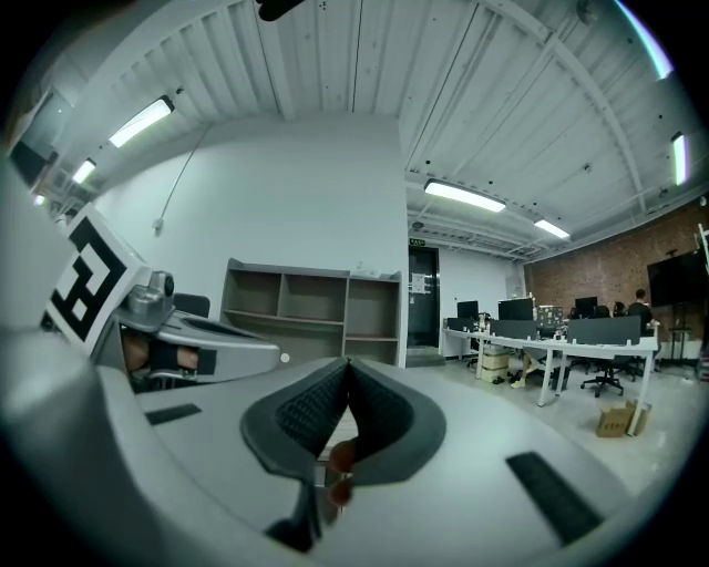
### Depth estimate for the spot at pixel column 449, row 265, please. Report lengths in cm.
359.8

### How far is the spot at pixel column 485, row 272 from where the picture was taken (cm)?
355.5

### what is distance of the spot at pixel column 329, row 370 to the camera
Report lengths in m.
0.091

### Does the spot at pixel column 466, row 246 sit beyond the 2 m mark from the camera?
Yes.

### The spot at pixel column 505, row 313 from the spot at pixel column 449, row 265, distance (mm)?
1901

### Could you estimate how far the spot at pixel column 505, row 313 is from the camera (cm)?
189.2

